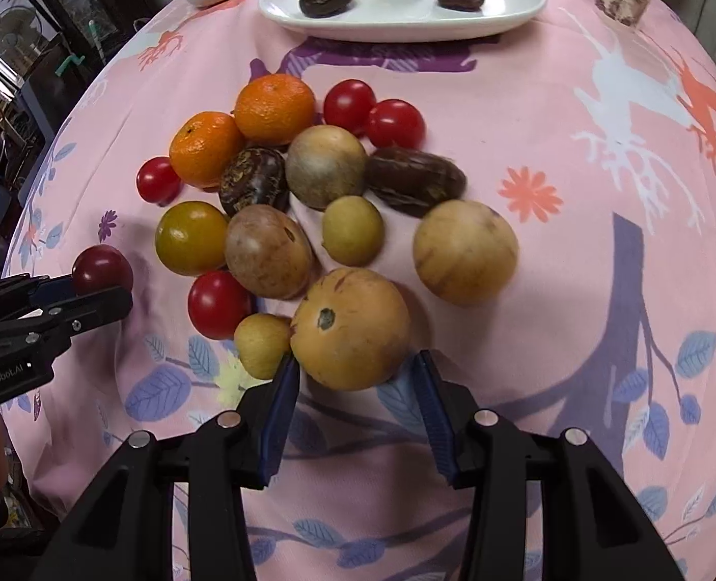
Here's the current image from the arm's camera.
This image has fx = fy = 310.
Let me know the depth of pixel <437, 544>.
4.0 in.

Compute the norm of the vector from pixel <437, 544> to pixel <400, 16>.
13.3 in.

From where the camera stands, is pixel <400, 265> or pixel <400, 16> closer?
Pixel <400, 265>.

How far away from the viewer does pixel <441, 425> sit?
3.1 in.

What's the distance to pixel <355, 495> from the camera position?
4.6 in.

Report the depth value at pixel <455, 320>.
5.0 in.

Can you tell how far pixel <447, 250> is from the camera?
4.2 in.

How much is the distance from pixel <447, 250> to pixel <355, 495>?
4.3 in.

